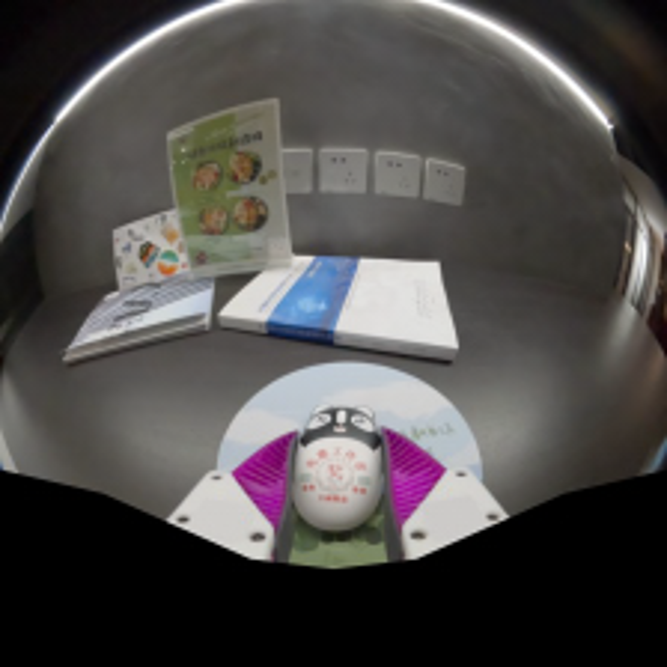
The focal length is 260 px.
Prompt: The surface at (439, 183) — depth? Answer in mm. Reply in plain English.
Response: Looks like 425 mm.

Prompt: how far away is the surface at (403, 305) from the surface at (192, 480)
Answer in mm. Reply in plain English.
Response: 313 mm or so.

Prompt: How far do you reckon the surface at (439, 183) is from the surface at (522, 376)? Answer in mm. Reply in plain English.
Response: 392 mm or so.

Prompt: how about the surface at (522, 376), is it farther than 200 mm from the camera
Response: yes

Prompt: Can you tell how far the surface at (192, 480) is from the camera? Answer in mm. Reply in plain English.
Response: Its depth is about 159 mm.

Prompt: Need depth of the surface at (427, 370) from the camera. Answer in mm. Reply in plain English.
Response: The surface at (427, 370) sits about 269 mm away.

